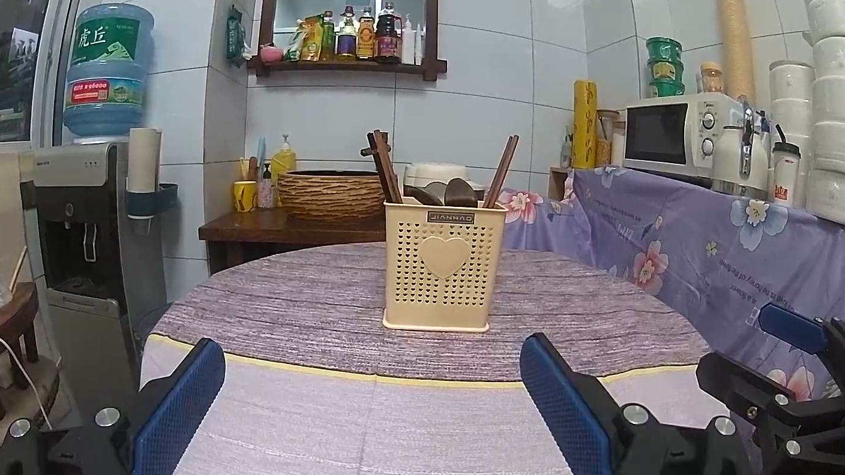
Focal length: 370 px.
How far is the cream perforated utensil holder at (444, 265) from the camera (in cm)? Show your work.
Real size ≈ 13.0 cm
Opposite edges: (386, 262), (495, 273)
Size in the image = √((495 - 386)² + (273 - 262)²) = 110 px
Depth = focal length × real size / size in the image = 370 × 13.0 / 110 = 43.7 cm
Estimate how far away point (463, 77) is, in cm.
137.0
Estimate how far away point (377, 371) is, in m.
0.350
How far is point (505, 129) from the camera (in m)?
1.421
